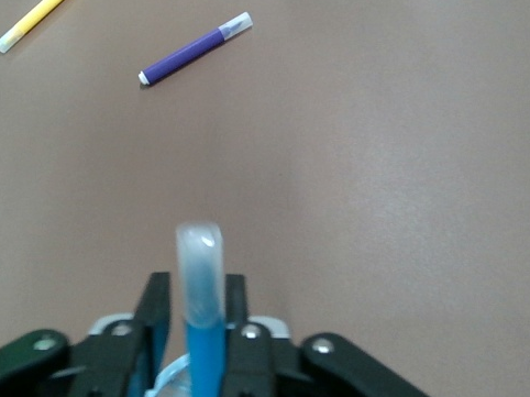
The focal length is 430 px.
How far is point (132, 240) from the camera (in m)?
0.345
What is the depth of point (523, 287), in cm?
26.1
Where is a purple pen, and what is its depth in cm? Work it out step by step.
Pixel: (239, 23)
Endpoints: (141, 80), (250, 16)
Size in the image = √((250 - 141)² + (80 - 16)²) = 126 px
True size ≈ 13.3 cm
Distance = focal length · true size / size in the image = 430 · 13.3 / 126 = 45.4 cm
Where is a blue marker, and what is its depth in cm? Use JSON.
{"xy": [199, 242], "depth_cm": 14.2}
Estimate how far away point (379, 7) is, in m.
0.421
